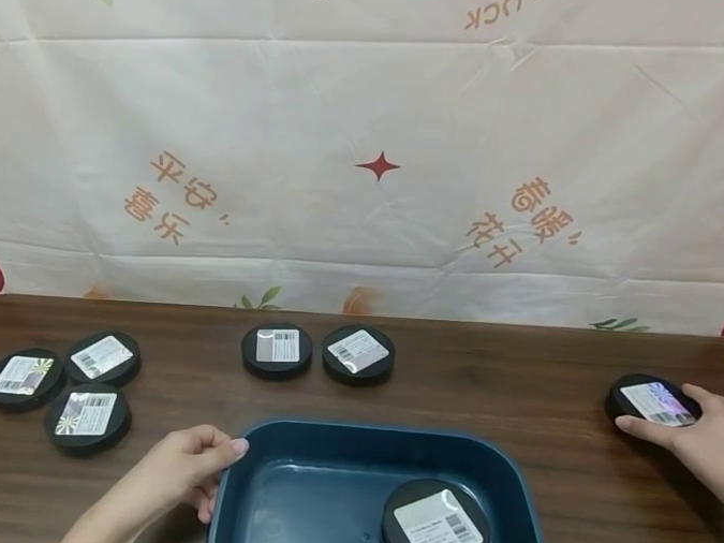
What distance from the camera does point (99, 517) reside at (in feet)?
1.044

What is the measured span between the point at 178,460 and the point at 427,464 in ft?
0.803

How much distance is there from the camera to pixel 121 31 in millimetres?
422

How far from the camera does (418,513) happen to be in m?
0.408

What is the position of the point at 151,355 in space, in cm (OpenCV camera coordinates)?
(-24.5, 10.9, 56.2)

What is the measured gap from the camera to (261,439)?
0.507 metres

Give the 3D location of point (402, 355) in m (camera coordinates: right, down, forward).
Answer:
(0.046, 0.110, 0.605)

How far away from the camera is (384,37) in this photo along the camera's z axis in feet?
1.492

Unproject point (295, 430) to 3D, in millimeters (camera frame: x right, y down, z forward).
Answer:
(-70, 185, 522)

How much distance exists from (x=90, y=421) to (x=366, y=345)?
30.4 cm

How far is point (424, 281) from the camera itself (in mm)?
627

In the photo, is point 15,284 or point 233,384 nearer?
point 233,384

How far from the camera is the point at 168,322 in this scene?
609mm

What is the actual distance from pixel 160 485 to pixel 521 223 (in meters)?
0.454

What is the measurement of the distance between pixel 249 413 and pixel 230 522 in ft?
0.421

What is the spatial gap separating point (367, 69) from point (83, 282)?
0.448 meters

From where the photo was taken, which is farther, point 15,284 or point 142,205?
point 15,284

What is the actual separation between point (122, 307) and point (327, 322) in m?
0.269

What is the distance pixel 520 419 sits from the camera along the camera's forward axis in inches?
21.68

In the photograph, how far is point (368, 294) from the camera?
2.098 ft
